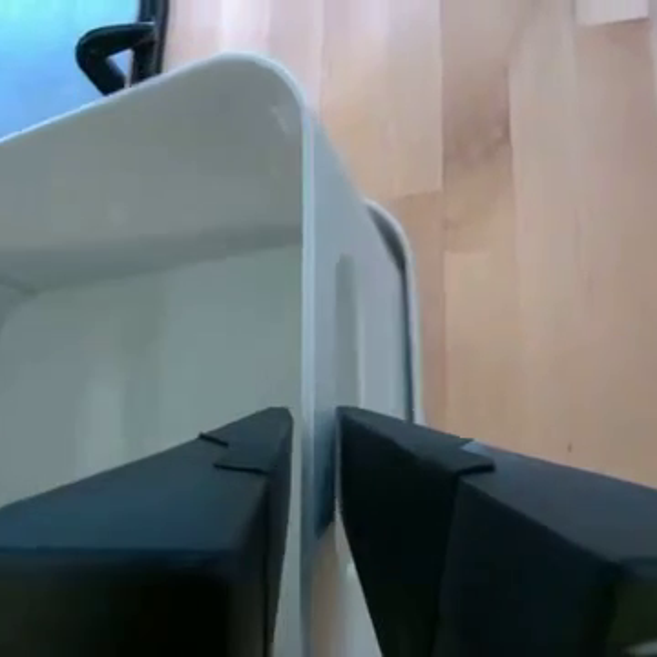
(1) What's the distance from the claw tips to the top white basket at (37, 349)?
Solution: roughly 20.5 cm
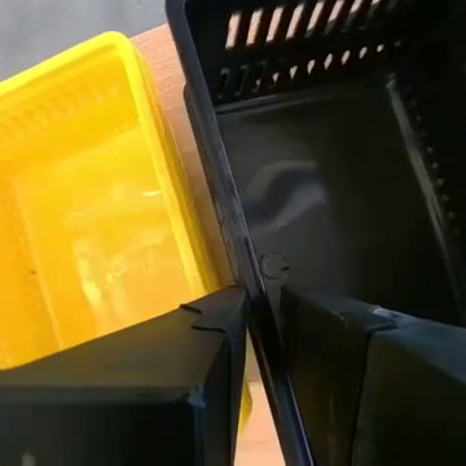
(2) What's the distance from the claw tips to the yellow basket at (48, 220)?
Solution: roughly 16.2 cm
